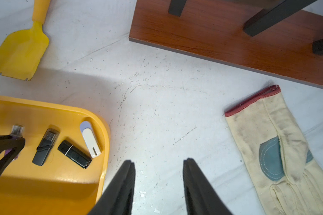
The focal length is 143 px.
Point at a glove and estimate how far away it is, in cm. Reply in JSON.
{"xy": [276, 149], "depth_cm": 28.2}
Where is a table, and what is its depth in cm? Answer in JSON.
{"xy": [166, 104], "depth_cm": 27.6}
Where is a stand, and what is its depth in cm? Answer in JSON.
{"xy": [243, 45], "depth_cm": 28.7}
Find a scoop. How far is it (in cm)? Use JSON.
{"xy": [23, 50], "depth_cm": 25.5}
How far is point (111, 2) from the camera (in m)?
0.290
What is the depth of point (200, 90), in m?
0.286
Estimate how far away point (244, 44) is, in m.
0.287
